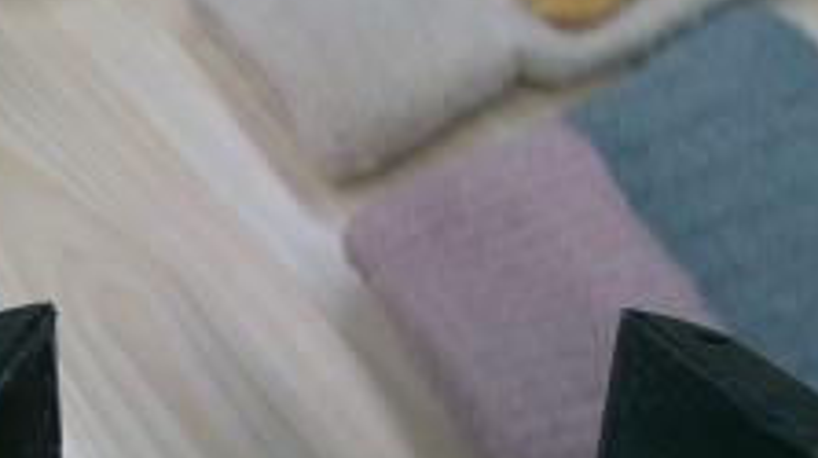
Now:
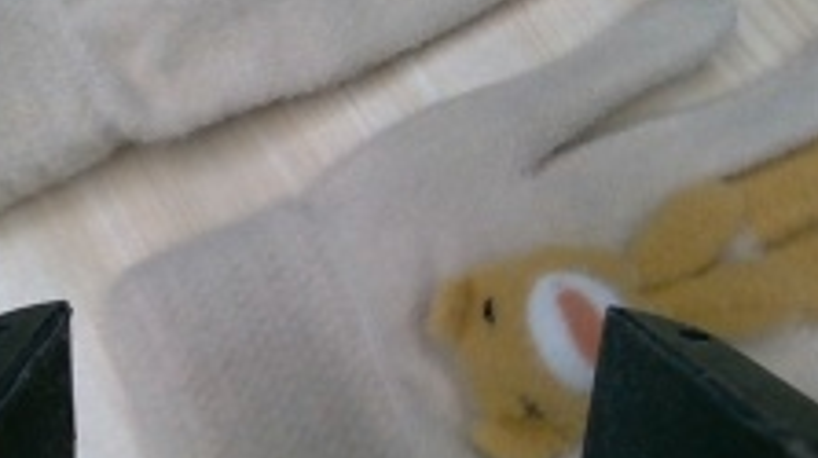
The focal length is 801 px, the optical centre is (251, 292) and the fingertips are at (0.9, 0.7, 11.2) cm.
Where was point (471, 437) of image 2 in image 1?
[536, 12]
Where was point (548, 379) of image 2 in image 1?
out of view
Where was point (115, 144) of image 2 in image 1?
out of view
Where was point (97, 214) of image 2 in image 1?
out of view
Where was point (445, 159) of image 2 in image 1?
out of view
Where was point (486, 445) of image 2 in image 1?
[556, 11]
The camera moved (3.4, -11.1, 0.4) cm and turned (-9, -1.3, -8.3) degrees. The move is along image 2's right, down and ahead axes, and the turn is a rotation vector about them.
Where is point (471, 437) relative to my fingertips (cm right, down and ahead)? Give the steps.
In image 1: (536, 12)
Lens distortion: small
Corrected for the turn = (536, 12) rotated by (9, 1.3, 8.3) degrees = (627, -91)
Disparity in y = -91 - 437 = -528 px
Pixels from centre = -91 - 292 = -383 px
Depth = (focal length · move down - pixels from centre · move ahead) / disparity = (801 · (-11.1) - (-383) · 0.4) / (-528) = (-8891.1 - (-153.2)) / (-528) = -8737.9 / (-528) = 16.5 cm
Right of the camera = (x - centre x) · depth / focal length = (471 - 251) · 16.5 / 801 = 4.5 cm
Down from the camera = (y - centre y) · depth / focal length = (437 - 292) · 16.5 / 801 = 3.0 cm
From the fingertips = (right, down, depth) - fingertips = (4.5, 3.0, 16.5) - (0.9, 0.7, 11.2) = (3.6, 2.3, 5.3) cm
Between the fingers? no
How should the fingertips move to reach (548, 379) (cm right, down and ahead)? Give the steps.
In image 1: out of view, so can't triangulate
Estimated depth ≈ 15.5 cm
Right of the camera = (x - centre x) · depth / focal length = (548 - 251) · 15.5 / 801 = 5.7 cm
Down from the camera = (y - centre y) · depth / focal length = (379 - 292) · 15.5 / 801 = 1.7 cm
From the fingertips = (right, down, depth) - fingertips = (5.7, 1.7, 15.5) - (0.9, 0.7, 11.2) = (4.8, 1.0, 4.3) cm
Between the fingers? no
